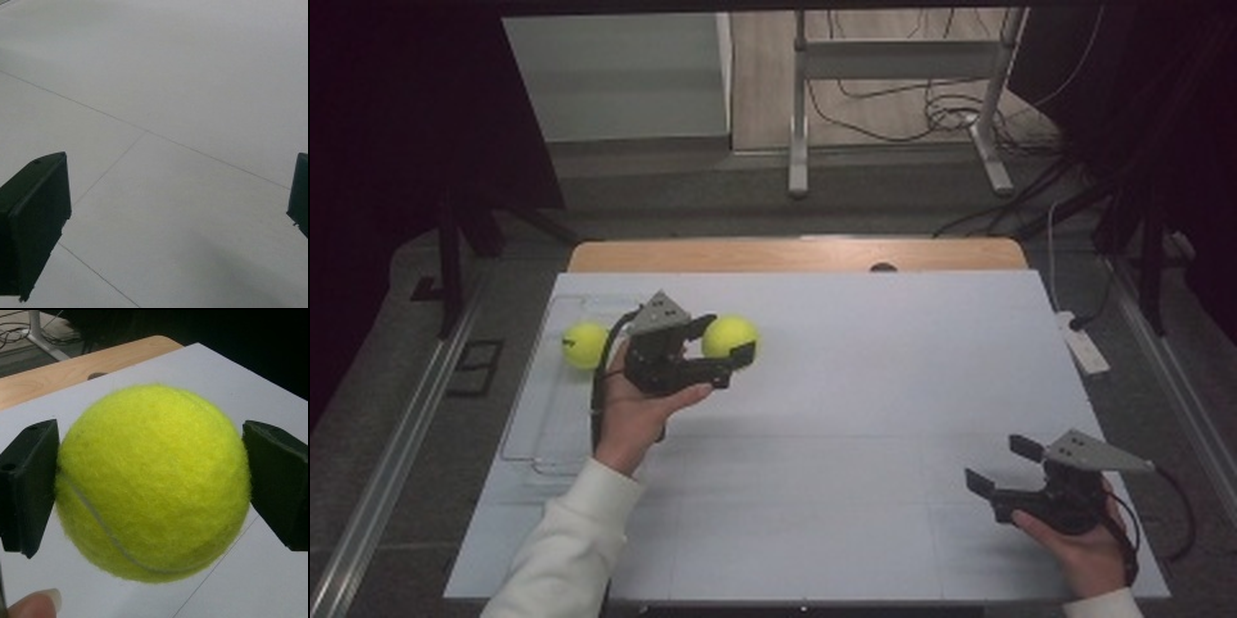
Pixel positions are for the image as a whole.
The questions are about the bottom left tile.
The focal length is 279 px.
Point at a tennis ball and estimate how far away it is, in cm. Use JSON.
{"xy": [152, 482], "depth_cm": 8.2}
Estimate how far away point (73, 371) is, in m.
0.48
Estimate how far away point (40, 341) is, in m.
1.83
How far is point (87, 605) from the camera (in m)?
0.20
